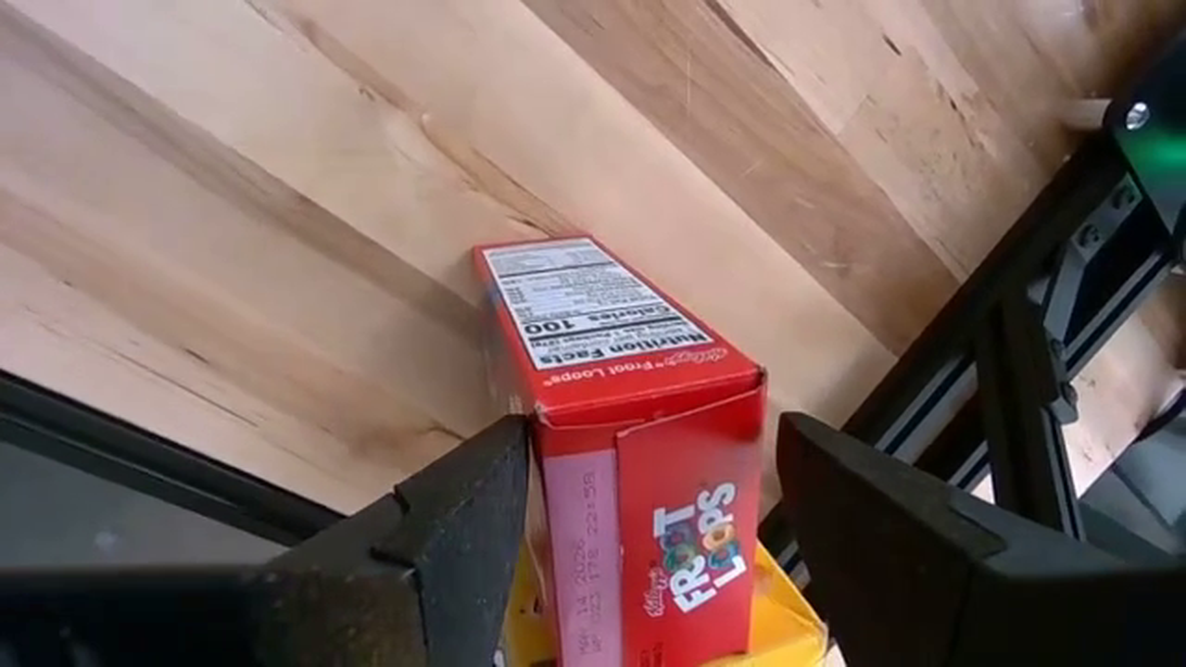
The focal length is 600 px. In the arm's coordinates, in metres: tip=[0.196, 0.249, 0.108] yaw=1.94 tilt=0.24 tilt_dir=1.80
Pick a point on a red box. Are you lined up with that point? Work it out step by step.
Red box: at (640, 390)
Going straight down, the gripper lands at: (659, 435)
Error right in the image ≈ -0.005 m
Error up in the image ≈ 0.012 m
Image right, in the arm's axes = (cos(yaw), sin(yaw)) = (cos(1.94), sin(1.94)) = (-0.361, 0.933)
Image up, in the arm's axes = (-sin(yaw), cos(yaw)) = (-0.933, -0.361)
Move = error right × image right + error up × image up = -0.005 × (-0.361, 0.933) + 0.012 × (-0.933, -0.361) = (-0.009, -0.009) m
New position = tip + move = (0.196, 0.249) + (-0.009, -0.009) = (0.187, 0.240) m
Distance to move = √((-0.009)² + (-0.009)²) = 0.013 m
Lined up (within 0.02 m)? 0.013 < 0.02, so yes
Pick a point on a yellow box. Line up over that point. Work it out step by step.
Yellow box: at (788, 636)
Going straight down, the gripper lands at: (659, 435)
Error right in the image ≈ 0.031 m
Error up in the image ≈ -0.053 m
Image right, in the arm's axes = (cos(yaw), sin(yaw)) = (cos(1.94), sin(1.94)) = (-0.361, 0.933)
Image up, in the arm's axes = (-sin(yaw), cos(yaw)) = (-0.933, -0.361)
Move = error right × image right + error up × image up = 0.031 × (-0.361, 0.933) + (-0.053) × (-0.933, -0.361) = (0.038, 0.048) m
New position = tip + move = (0.196, 0.249) + (0.038, 0.048) = (0.234, 0.297) m
Distance to move = √(0.038² + 0.048²) = 0.061 m
Lined up already (within 0.02 m)? 0.061 ≥ 0.02, so no
